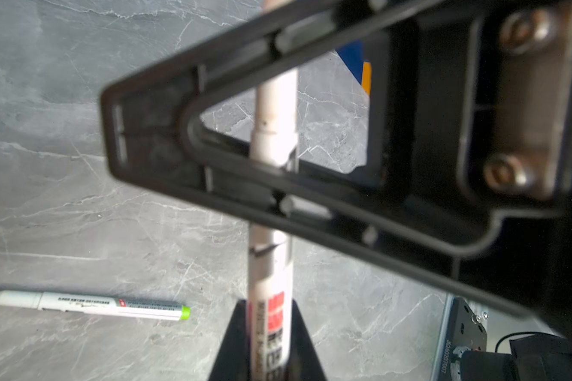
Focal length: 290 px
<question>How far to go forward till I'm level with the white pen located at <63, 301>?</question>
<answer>66 mm.</answer>
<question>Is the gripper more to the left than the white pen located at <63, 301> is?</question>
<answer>No.</answer>
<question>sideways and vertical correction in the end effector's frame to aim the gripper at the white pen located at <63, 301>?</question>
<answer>134 mm left / 81 mm down.</answer>
